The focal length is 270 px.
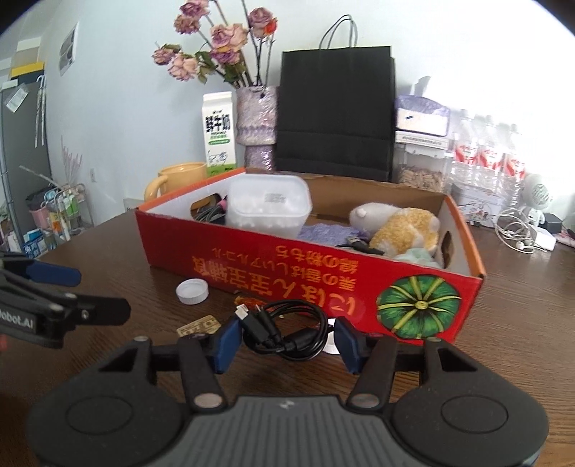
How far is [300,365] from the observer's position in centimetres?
17.4

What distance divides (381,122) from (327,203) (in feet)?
0.718

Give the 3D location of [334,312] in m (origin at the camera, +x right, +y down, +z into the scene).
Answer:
(0.035, 0.041, 0.199)

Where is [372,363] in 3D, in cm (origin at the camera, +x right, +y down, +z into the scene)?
(2.6, 3.2, 7.4)

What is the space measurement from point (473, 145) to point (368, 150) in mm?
240

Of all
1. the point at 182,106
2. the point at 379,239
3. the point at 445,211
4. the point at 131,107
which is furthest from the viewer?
the point at 131,107

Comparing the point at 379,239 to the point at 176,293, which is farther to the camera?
the point at 379,239

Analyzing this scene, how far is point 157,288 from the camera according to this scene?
0.820 feet

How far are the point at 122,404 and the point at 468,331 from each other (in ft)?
0.808

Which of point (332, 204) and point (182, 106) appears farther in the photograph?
point (182, 106)

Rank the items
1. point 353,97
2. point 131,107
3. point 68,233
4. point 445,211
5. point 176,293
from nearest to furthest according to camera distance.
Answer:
point 176,293, point 445,211, point 353,97, point 131,107, point 68,233

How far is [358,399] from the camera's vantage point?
5.6cm

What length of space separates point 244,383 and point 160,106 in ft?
3.375

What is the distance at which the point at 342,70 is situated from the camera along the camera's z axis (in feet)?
1.428

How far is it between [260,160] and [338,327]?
57.2 cm

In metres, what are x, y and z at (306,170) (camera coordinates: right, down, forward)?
(0.039, -0.195, 0.568)

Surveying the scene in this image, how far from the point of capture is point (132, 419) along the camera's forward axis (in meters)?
0.043

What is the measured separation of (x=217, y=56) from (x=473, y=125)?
0.567 metres

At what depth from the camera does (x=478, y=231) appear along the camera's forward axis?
0.388m

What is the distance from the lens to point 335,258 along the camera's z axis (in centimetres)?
17.5

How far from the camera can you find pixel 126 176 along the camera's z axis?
3.548 ft

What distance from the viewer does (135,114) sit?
2.897 ft

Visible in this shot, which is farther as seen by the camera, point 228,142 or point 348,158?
point 228,142
